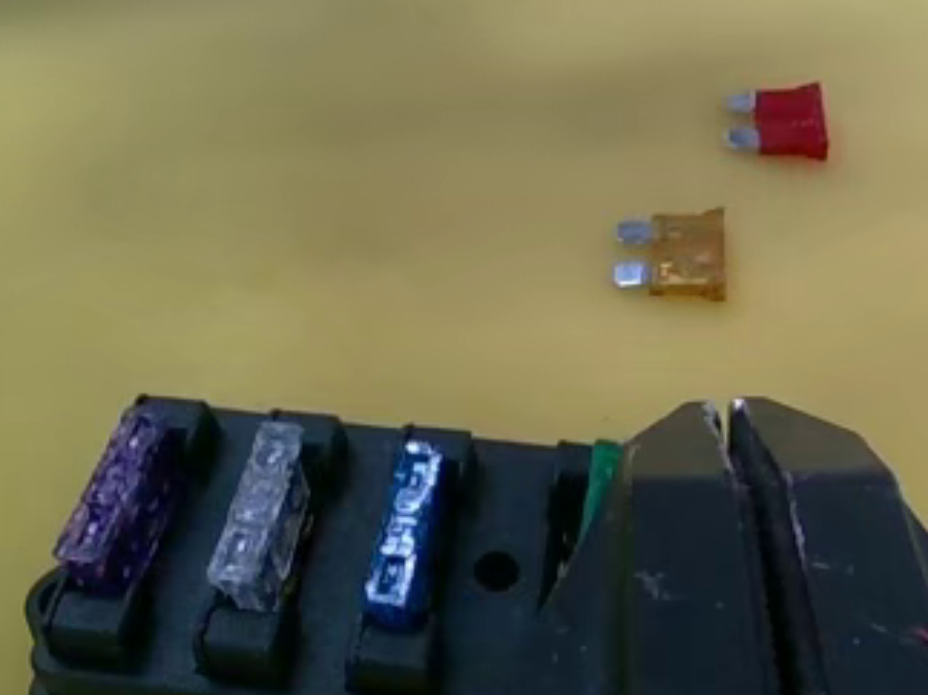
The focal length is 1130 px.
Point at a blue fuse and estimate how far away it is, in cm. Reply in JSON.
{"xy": [397, 598], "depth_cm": 10.9}
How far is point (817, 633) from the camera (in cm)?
6.5
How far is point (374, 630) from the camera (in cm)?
11.0
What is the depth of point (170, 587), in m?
0.117
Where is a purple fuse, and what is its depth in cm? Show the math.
Pixel: (122, 512)
Opposite edges: (86, 589), (165, 429)
Apparent size = sqrt((165 - 86)^2 + (589 - 429)^2) = 178 px
Actual size: about 1.9 cm
Distance = focal length * actual size / apparent size = 1130 * 1.9 / 178 = 12.1 cm
